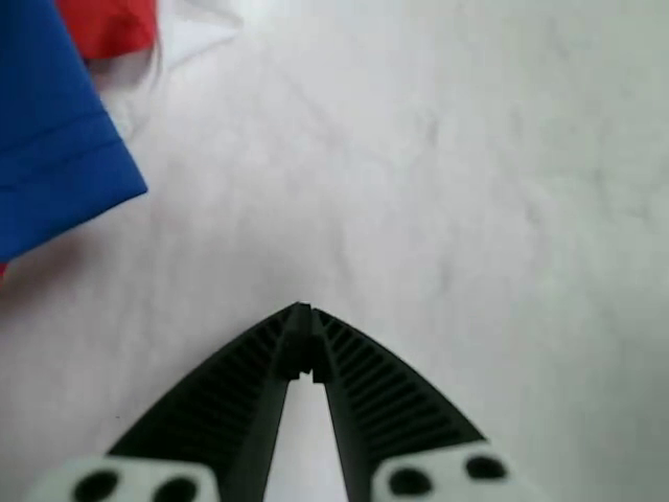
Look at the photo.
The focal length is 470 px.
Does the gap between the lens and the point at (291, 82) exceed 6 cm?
yes
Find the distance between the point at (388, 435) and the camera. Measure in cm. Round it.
8 cm
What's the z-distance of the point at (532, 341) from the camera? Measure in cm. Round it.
14 cm
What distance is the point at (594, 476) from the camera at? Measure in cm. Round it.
14 cm
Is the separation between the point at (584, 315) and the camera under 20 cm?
yes
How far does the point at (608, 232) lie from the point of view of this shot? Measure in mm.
138 mm
